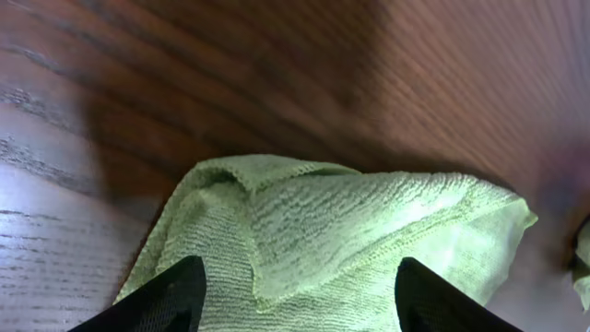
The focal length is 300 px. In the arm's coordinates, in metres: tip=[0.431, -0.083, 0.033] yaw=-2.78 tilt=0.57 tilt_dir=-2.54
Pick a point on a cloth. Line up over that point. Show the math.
Cloth: pixel (301, 229)
Where the gripper would land: (274, 251)
Offset right in the picture ≈ 0.012 m
Offset up in the picture ≈ 0.004 m
Picture right, in the arm's axes = (cos(yaw), sin(yaw)) = (cos(-2.78), sin(-2.78)) = (-0.935, -0.354)
Picture up, in the arm's axes = (-sin(yaw), cos(yaw)) = (0.354, -0.935)
Move = offset right * picture right + offset up * picture up = 0.012 * (-0.935, -0.354) + 0.004 * (0.354, -0.935) = (-0.010, -0.008) m
Goal = tip + move = (0.431, -0.083) + (-0.010, -0.008) = (0.421, -0.091) m
Length of the move = sqrt((-0.010)^2 + (-0.008)^2) = 0.013 m
Lined up before moving (within 0.02 m)? 0.013 < 0.02, so yes
